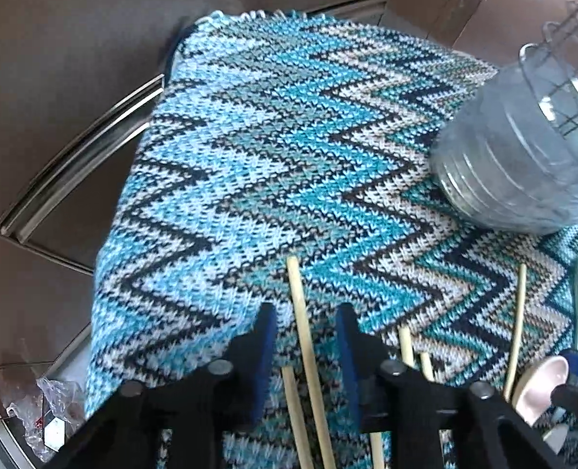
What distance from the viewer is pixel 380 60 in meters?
0.194

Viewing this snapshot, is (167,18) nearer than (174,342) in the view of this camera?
No

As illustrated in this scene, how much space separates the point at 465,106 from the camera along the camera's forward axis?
13.5cm

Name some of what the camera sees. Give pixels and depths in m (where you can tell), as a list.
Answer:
- clear holder [554, 150]
- table [263, 140]: 0.165 m
- chopstick [307, 333]: 0.136 m

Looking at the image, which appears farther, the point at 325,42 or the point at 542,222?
the point at 325,42

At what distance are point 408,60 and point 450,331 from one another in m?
0.204

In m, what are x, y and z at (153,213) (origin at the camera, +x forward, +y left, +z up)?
(0.148, 0.073, 0.011)

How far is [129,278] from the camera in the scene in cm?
13.7

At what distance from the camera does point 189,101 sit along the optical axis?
6.66 inches

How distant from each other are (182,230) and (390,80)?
17.5 centimetres

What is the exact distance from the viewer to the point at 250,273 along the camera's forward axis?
0.144m

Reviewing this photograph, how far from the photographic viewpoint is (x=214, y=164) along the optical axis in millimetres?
158

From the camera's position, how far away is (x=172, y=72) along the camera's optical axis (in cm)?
19.1

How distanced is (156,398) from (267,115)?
6.19 inches

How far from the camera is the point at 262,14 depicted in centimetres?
19.9

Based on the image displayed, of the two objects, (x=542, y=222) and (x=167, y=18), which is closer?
(x=542, y=222)

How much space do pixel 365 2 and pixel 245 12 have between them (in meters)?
0.208

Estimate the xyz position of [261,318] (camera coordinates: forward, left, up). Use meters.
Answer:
(0.110, 0.011, -0.032)
